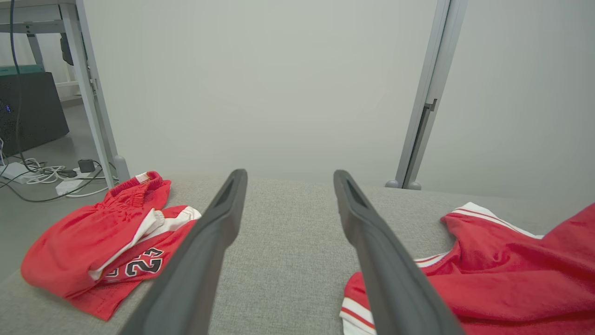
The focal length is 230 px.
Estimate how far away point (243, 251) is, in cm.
27.2
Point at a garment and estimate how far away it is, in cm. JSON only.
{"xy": [106, 248], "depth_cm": 21.4}
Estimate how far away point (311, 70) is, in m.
0.627
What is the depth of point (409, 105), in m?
0.637
